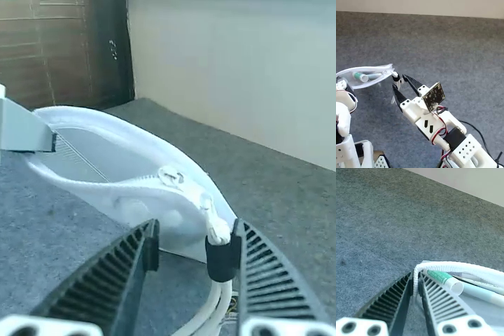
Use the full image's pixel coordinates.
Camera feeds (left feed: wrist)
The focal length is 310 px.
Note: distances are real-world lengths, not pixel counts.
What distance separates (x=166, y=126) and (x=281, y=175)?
0.834 ft

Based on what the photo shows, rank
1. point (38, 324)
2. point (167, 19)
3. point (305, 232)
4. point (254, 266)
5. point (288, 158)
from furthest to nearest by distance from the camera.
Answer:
point (167, 19) > point (288, 158) > point (305, 232) > point (254, 266) > point (38, 324)

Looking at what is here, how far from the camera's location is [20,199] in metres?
0.431

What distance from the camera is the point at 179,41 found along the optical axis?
0.615 metres

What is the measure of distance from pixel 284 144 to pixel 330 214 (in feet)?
0.560

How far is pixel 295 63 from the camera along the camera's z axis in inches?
17.83

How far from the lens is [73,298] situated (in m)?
0.084

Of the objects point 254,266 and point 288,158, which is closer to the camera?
point 254,266

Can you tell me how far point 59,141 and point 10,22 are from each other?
513 mm

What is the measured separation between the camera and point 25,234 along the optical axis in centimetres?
37.3

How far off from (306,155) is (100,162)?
0.392 m

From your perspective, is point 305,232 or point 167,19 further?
point 167,19

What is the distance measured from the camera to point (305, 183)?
437 millimetres

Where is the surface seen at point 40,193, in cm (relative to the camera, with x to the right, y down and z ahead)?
(-17.4, 3.5, 44.2)

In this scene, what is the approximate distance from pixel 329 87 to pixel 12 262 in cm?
44.8

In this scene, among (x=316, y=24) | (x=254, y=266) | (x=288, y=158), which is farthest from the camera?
(x=288, y=158)

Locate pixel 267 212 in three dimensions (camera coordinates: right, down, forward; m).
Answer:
(0.124, 0.055, 0.387)

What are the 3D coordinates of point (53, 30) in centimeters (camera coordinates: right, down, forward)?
(-22.8, -27.5, 64.4)

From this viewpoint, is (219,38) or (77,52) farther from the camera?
(77,52)

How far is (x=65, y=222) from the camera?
0.387 m

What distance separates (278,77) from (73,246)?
380mm

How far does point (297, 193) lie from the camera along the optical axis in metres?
0.418

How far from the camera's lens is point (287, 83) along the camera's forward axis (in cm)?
47.5
